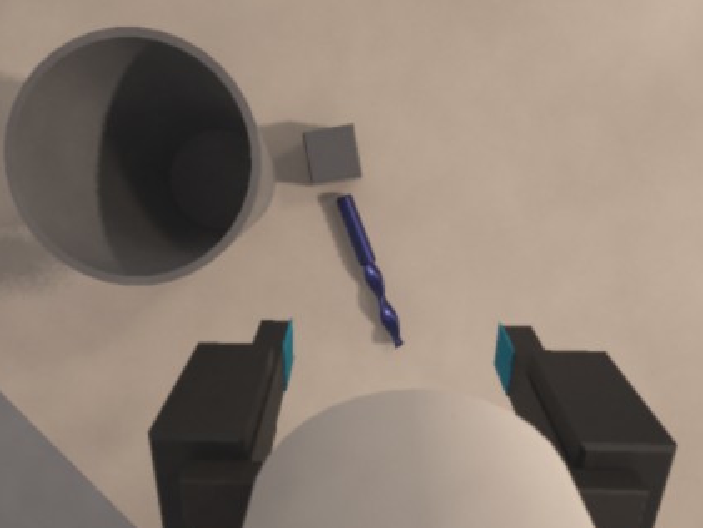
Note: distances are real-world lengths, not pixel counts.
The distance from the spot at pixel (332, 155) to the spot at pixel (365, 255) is 5.4 cm.
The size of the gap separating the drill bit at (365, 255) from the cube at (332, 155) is 0.7 cm.
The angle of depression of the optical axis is 84 degrees.
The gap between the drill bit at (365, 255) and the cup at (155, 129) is 3.2 cm.
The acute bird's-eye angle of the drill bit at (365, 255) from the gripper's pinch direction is 68 degrees.
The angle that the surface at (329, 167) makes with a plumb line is 90 degrees.
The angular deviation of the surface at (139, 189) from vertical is 6 degrees.
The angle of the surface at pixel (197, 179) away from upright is 90 degrees.
